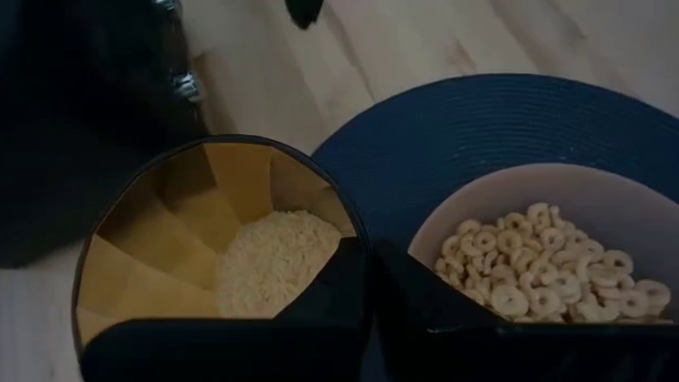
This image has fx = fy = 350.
If I drew a straight line from the surface at (229,105) to the surface at (396,67), how long would it be in cm? Leave out the unit.

15.8

At what distance from the camera does the surface at (411,92) appear in cm? Leave out the unit.

29.3

Does the surface at (429,314) or the surface at (396,67) sit farther from the camera?

surface at (396,67)

Work out how far the surface at (474,130) is from the camera's viewpoint. Give it in cm. Leave out the unit.

27.4

